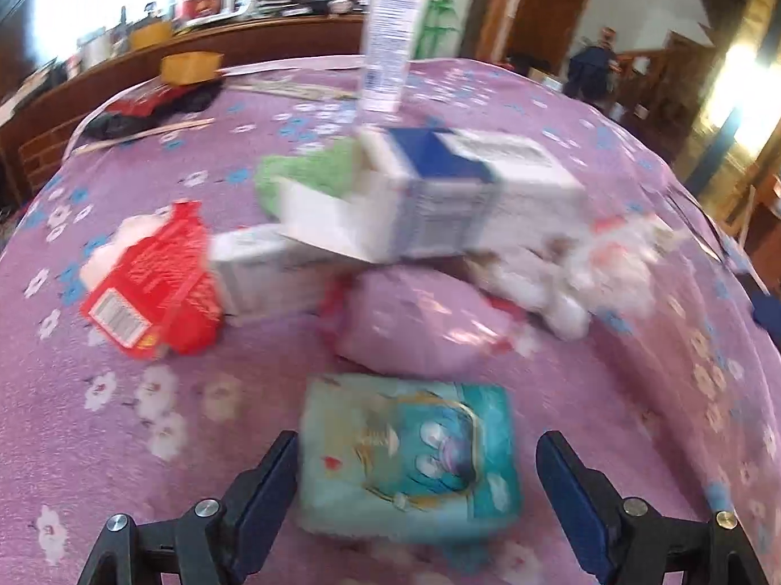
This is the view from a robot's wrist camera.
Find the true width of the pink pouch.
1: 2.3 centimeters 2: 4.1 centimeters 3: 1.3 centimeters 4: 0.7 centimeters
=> 2
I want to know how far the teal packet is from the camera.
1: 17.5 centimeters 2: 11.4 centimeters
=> 2
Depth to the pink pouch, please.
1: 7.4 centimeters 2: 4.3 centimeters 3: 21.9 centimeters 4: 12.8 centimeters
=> 4
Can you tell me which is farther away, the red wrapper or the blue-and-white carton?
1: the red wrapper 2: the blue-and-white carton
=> 1
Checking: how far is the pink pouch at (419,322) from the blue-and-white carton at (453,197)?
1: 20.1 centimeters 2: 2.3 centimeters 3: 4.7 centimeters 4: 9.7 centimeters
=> 3
